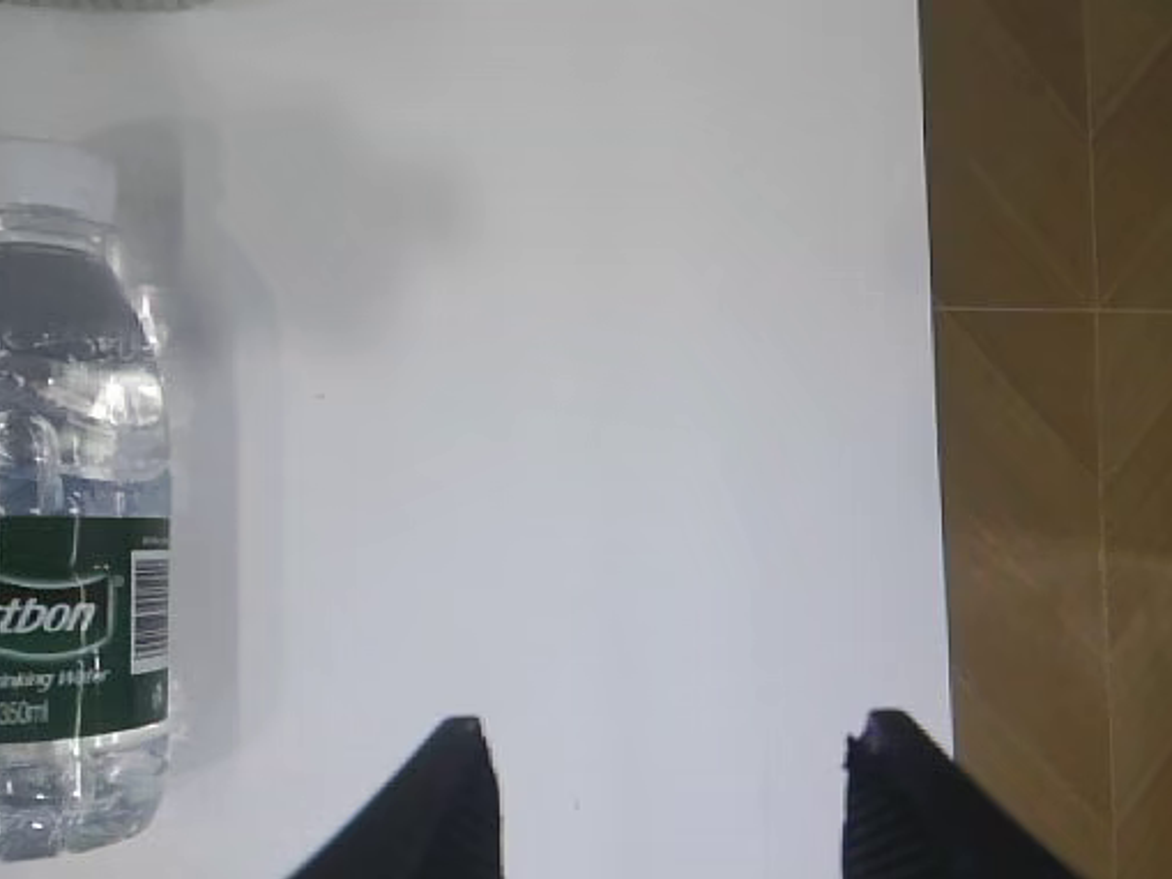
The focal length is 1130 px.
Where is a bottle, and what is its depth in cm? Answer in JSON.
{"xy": [54, 419], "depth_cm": 27.7}
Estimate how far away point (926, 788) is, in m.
0.10
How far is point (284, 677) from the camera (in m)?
0.34
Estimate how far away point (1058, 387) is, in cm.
129.2
